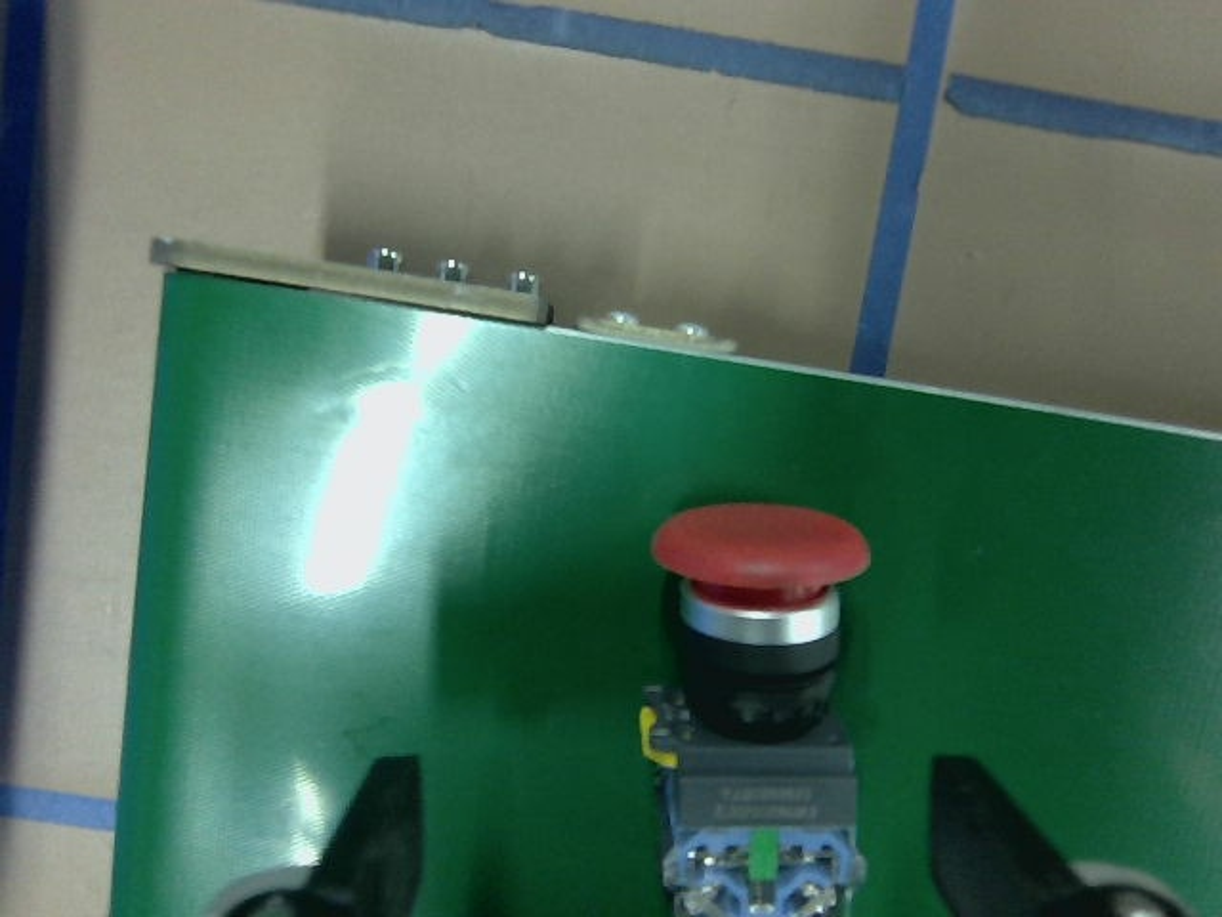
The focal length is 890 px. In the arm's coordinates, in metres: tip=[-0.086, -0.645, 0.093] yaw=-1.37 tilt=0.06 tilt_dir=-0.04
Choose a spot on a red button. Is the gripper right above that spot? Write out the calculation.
Red button: at (791, 553)
Going straight down, the gripper lands at: (680, 758)
Gap right in the image ≈ 0.022 m
Gap up in the image ≈ 0.038 m
Image right, in the arm's axes = (cos(yaw), sin(yaw)) = (cos(-1.37), sin(-1.37)) = (0.199, -0.980)
Image up, in the arm's axes = (-sin(yaw), cos(yaw)) = (0.980, 0.199)
Move = gap right * image right + gap up * image up = 0.022 * (0.199, -0.980) + 0.038 * (0.980, 0.199) = (0.042, -0.014) m
New position = tip + move = (-0.086, -0.645) + (0.042, -0.014) = (-0.044, -0.659) m
Length of the move = sqrt(0.042^2 + (-0.014)^2) = 0.044 m
Lined up (within 0.02 m)? 0.044 >= 0.02, so no
